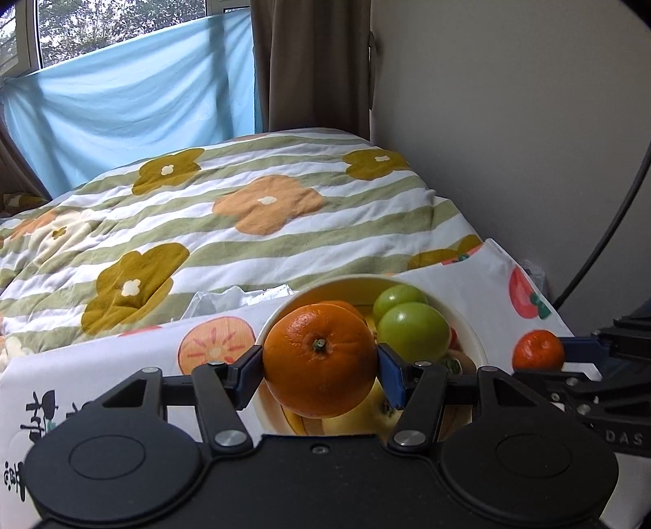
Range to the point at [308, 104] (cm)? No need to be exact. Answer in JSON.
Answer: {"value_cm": 122}
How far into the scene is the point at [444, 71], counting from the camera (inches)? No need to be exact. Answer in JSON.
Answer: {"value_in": 30}
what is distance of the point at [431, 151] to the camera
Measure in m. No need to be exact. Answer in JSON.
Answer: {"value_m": 1.00}
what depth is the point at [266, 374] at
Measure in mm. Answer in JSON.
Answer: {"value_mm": 132}
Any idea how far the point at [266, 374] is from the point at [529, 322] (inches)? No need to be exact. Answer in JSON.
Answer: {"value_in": 12}
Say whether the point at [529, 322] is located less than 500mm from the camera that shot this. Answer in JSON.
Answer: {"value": true}
